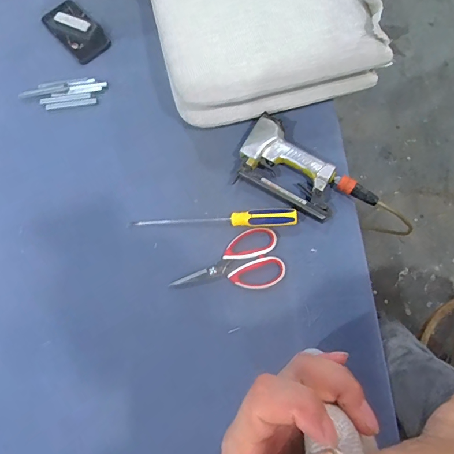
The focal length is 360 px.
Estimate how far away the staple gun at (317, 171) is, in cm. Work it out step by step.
Opposite edges: (250, 130), (376, 205)
Physical size parallel to the image plane ≈ 25.8 cm
Size in the image = √((376 - 250)² + (205 - 130)²) = 147 px
Distance = focal length × physical size / size in the image = 360 × 25.8 / 147 = 63.2 cm
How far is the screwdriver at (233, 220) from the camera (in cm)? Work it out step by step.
Opposite edges: (132, 223), (297, 223)
Physical size parallel to the image plane ≈ 28.5 cm
Size in the image = 297 - 132 = 165 px
Distance = focal length × physical size / size in the image = 360 × 28.5 / 165 = 62.2 cm
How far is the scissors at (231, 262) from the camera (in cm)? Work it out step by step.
Opposite edges: (171, 282), (279, 282)
Physical size parallel to the image plane ≈ 18.1 cm
Size in the image = 279 - 171 = 108 px
Distance = focal length × physical size / size in the image = 360 × 18.1 / 108 = 60.3 cm
